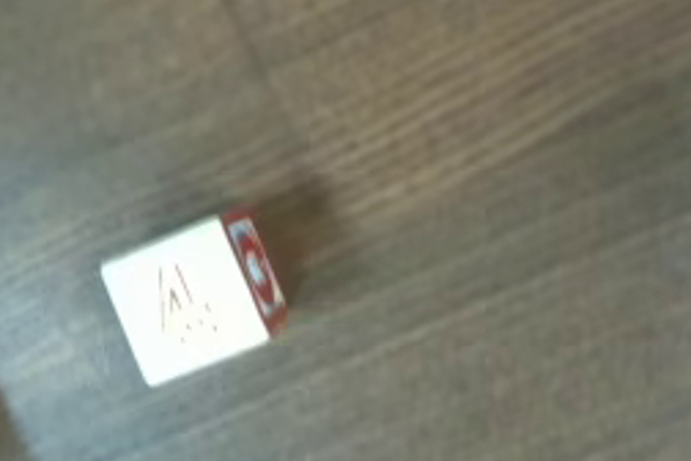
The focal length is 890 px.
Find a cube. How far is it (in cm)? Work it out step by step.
Location: (196, 297)
Endpoints: (172, 234), (221, 357)
Size in pixels = sqrt((221 - 172)**2 + (357 - 234)**2) = 132 px
Real size ~ 2.9 cm
Depth = focal length * real size / size in pixels = 890 * 2.9 / 132 = 19.6 cm
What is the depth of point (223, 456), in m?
0.23
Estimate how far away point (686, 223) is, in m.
0.21
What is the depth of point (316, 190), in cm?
22.1
